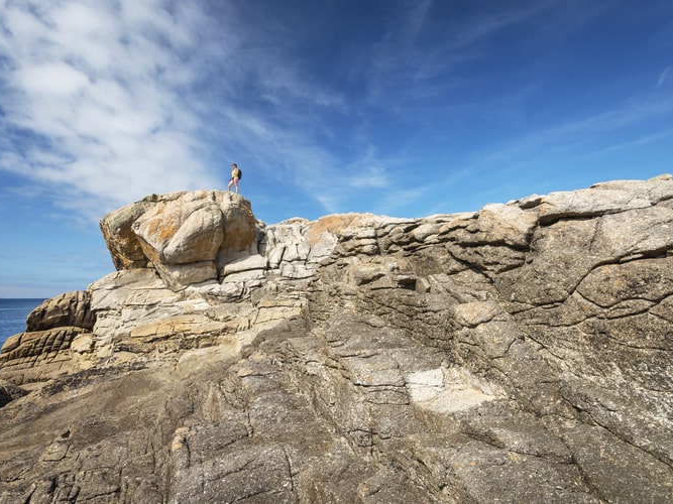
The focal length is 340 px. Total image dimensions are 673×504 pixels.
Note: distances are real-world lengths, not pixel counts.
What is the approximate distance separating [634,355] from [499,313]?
3532 millimetres

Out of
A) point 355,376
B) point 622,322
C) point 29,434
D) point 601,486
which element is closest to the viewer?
point 601,486

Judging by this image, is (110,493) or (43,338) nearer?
(110,493)

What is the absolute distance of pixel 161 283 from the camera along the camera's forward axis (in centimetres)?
2638

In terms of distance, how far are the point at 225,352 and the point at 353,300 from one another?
8.36 meters

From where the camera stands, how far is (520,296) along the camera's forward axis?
434 inches

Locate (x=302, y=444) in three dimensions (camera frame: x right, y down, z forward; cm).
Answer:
(-101, 574, 1011)

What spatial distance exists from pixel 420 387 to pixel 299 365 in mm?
5259

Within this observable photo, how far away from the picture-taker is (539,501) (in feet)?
21.4

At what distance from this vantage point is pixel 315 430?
10.8 meters

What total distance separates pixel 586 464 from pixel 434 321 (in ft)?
18.6

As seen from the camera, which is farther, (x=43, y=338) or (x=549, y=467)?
(x=43, y=338)

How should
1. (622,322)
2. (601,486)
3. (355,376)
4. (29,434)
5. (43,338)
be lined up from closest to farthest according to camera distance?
1. (601,486)
2. (622,322)
3. (355,376)
4. (29,434)
5. (43,338)

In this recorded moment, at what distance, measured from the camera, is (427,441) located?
28.0 ft

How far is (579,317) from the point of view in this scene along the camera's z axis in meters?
9.41

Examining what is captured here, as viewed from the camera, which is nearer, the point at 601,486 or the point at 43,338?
the point at 601,486

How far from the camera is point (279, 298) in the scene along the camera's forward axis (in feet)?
74.4

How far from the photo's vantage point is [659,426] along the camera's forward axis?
7245 millimetres

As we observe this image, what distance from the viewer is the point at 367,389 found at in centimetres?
1065

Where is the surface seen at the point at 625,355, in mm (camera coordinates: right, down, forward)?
(7372, 2647, 8357)

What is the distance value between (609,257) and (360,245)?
36.0 feet

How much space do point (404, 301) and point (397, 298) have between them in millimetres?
398

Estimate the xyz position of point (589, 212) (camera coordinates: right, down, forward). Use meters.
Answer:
(8.17, -1.27, 10.60)
